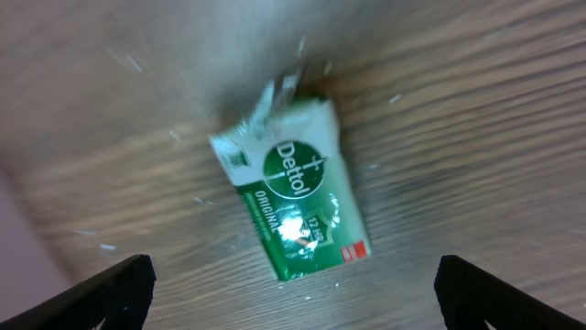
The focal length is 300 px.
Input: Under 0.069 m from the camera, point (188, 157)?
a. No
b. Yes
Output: a. No
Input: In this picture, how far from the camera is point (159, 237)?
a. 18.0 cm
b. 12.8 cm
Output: a. 18.0 cm
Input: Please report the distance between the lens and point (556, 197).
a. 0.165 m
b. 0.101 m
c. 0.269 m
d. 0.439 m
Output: a. 0.165 m
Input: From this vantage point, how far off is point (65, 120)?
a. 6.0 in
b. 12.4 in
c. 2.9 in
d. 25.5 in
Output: a. 6.0 in
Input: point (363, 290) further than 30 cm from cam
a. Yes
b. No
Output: b. No
